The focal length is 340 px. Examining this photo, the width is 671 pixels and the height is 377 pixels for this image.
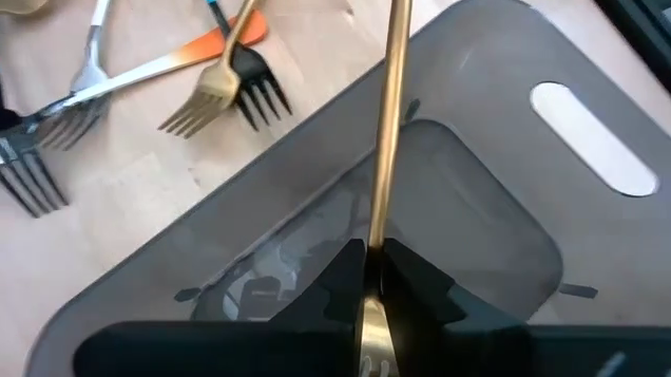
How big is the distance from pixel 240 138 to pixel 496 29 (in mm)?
170

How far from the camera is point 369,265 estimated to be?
0.10 meters

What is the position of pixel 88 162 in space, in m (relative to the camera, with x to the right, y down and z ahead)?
(-0.131, -0.014, 0.181)

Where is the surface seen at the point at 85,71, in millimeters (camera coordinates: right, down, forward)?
(-139, -65, 190)

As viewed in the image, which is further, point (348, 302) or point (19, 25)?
point (19, 25)

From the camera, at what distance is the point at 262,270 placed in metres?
0.18

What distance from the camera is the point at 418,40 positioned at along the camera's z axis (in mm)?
206

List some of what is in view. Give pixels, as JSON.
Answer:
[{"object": "gold-coloured utensil", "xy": [391, 125]}]

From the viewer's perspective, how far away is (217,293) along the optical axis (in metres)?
0.17

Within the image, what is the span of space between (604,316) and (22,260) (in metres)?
0.30

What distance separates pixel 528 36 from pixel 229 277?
0.745ft

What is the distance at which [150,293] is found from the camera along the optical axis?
0.17 m

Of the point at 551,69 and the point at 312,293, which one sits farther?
the point at 551,69

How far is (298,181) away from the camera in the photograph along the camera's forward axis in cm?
18.6

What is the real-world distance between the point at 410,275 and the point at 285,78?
0.501ft

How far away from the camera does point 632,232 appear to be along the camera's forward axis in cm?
19.0

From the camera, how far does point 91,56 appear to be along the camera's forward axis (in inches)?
7.57

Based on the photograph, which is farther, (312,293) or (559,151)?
(559,151)
